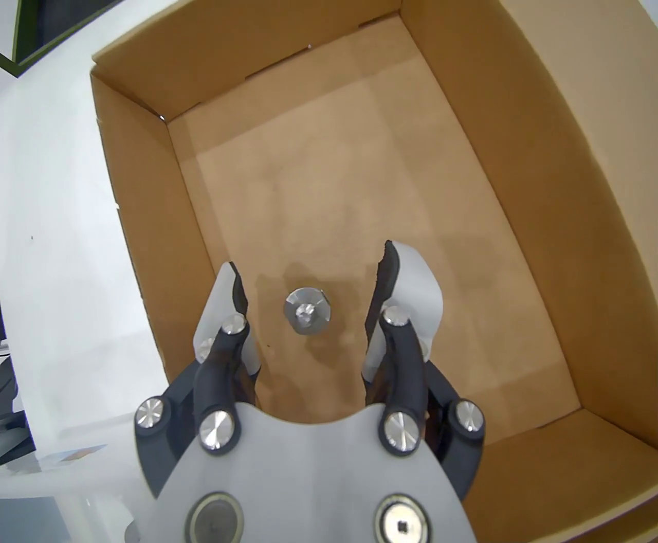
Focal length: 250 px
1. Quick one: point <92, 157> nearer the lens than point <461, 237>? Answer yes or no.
no
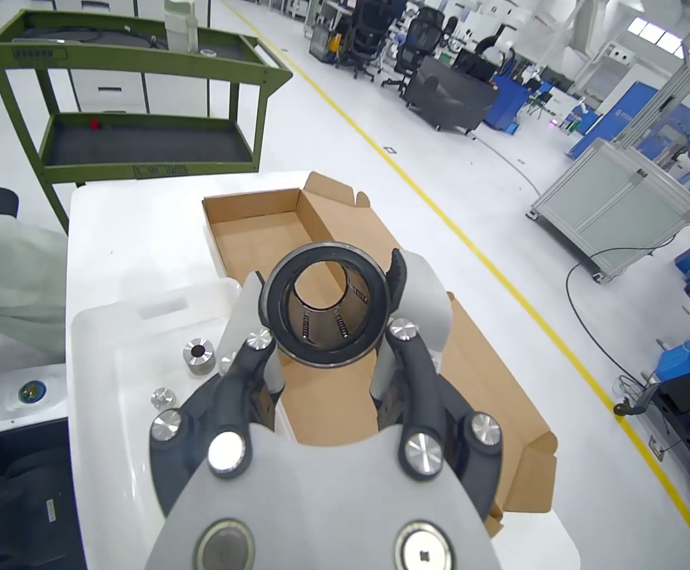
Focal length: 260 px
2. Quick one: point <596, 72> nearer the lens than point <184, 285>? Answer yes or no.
no
